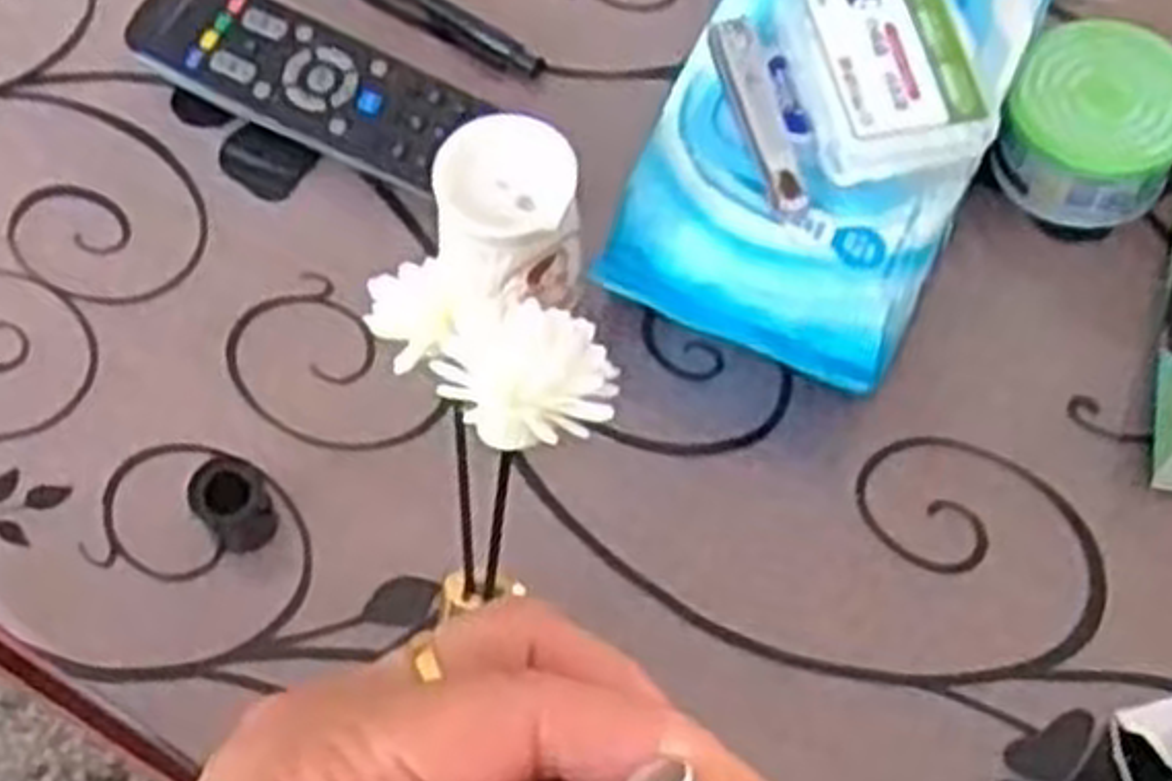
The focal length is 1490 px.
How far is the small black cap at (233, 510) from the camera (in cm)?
50.4
